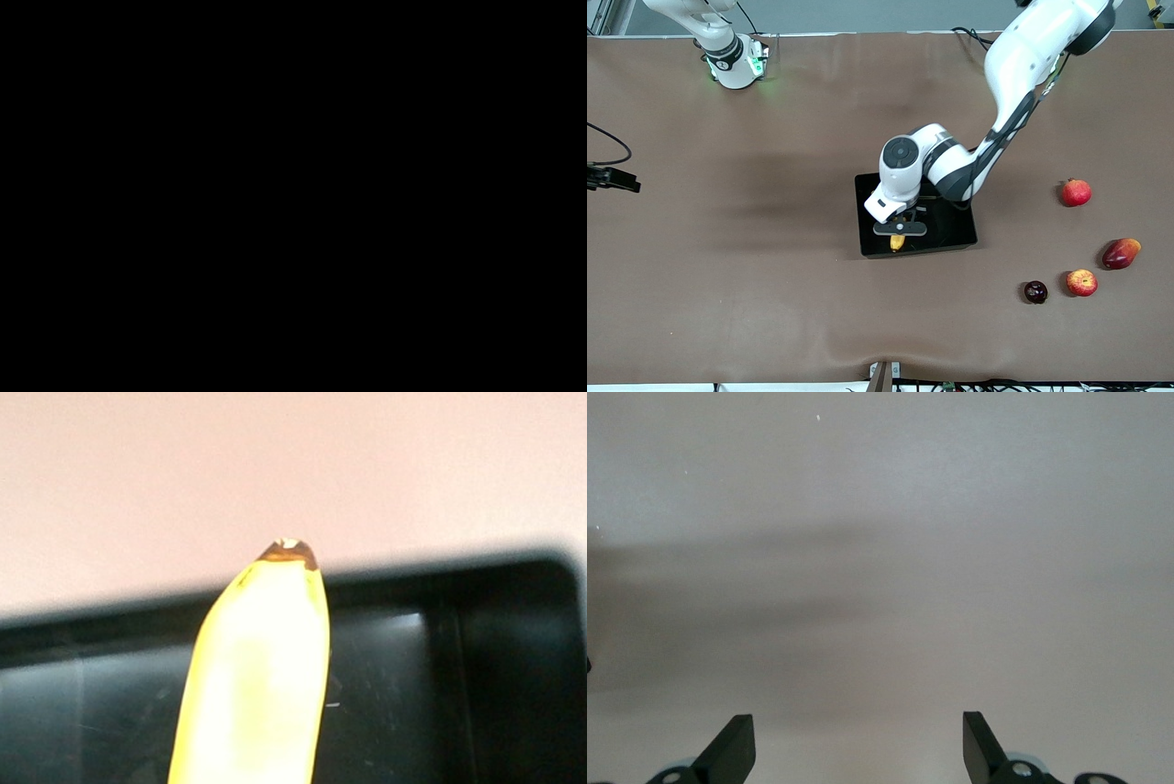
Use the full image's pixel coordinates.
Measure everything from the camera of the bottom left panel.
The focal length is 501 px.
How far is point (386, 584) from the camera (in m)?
0.203
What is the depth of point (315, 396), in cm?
25.6
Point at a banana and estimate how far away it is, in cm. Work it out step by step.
Position in the image: (246, 730)
Endpoints: (174, 741), (314, 762)
Span in the image = √((314 − 174)² + (762 − 741)²) = 142 px
Actual span ≈ 3.6 cm
Depth = focal length × actual span / span in the image = 501 × 3.6 / 142 = 12.7 cm
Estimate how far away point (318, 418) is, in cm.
25.6
